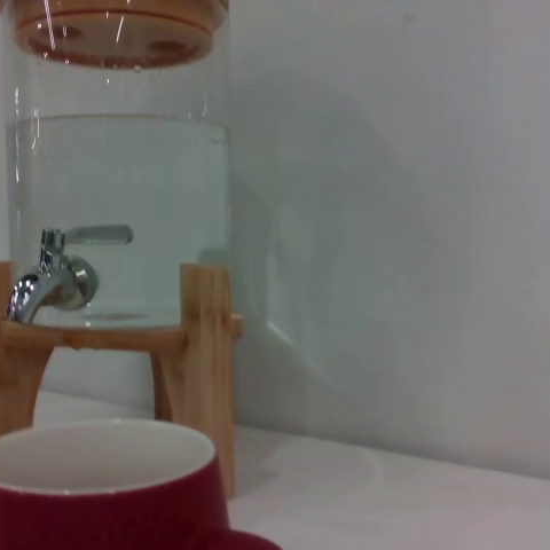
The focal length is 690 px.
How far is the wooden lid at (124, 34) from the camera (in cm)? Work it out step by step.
Actual size ≈ 12.4 cm
Edge pixels: (15, 34), (212, 34)
Size in pixels = 212 - 15 = 197 px
Depth = focal length × actual size / size in pixels = 690 × 12.4 / 197 = 43.4 cm
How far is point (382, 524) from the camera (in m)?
0.392
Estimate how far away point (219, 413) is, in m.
0.417
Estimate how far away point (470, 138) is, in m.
0.470
